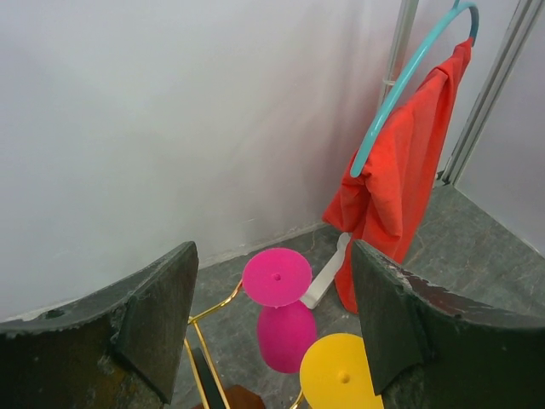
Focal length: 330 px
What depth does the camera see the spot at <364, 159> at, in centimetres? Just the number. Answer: 36.3
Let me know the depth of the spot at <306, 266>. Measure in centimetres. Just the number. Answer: 37.5
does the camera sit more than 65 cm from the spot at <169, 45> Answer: no
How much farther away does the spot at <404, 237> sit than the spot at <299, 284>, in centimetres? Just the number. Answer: 20.0
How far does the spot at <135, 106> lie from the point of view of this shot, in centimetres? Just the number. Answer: 43.4
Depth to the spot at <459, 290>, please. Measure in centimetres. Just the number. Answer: 65.1
